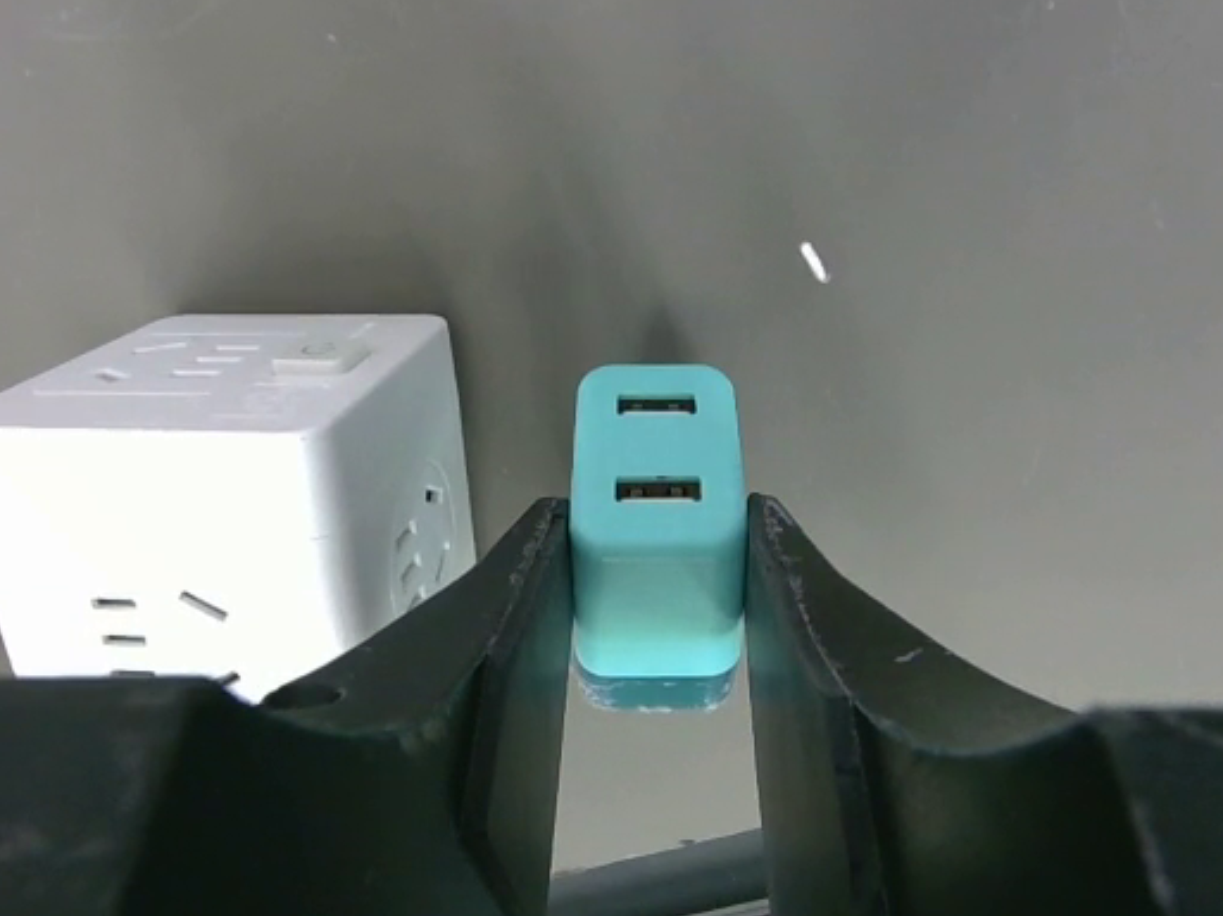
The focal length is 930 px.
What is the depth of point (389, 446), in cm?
14.7
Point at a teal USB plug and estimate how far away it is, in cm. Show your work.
Location: (657, 469)
Opposite edges: (659, 367), (659, 707)
Size in pixels = 707 - 367 = 340 px
Actual size ≈ 5.0 cm
Depth = focal length · actual size / size in pixels = 930 · 5.0 / 340 = 13.7 cm
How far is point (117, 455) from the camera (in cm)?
12.9
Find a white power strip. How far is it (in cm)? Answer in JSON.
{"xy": [220, 496], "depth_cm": 12.9}
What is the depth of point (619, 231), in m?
0.169
